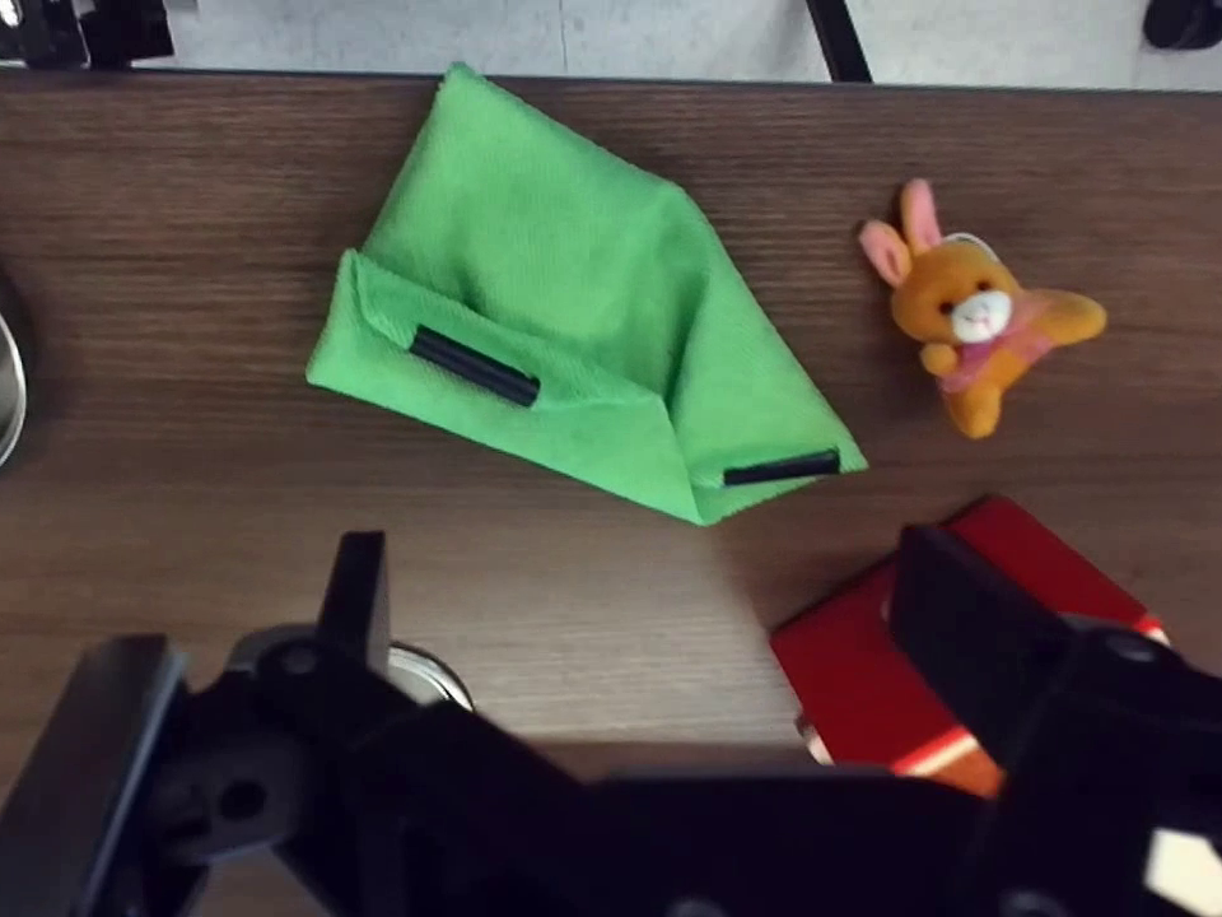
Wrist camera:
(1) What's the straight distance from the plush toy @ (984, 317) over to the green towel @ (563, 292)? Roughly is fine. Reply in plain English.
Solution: Looks like 137 mm.
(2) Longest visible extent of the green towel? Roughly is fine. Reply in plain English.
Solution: Approximately 188 mm.
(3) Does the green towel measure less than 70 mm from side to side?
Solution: no
